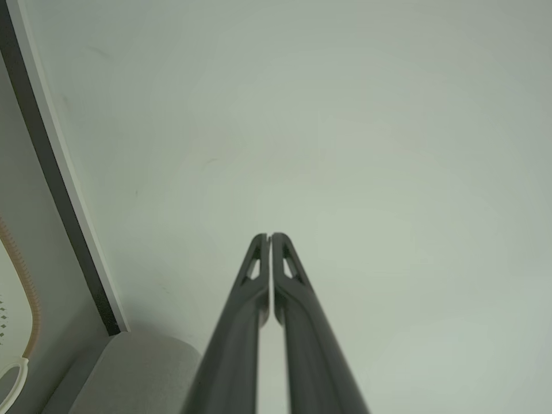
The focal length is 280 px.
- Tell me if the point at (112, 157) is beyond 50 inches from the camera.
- Nope.
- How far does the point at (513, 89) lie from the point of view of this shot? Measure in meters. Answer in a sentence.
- The distance from the camera to the point at (513, 89) is 0.539 meters.
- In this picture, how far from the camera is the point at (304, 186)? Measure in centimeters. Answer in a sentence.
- The distance between the lens and the point at (304, 186) is 62.4 centimeters.
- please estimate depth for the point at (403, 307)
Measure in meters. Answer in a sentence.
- In camera coordinates, the point at (403, 307) has a depth of 0.786 meters.
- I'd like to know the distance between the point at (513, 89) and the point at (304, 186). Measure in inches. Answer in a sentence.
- The point at (304, 186) lies at a distance from the point at (513, 89) of about 17.0 inches.
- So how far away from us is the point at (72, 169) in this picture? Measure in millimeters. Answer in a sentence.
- From the viewpoint of this photo, the point at (72, 169) is 591 millimeters away.
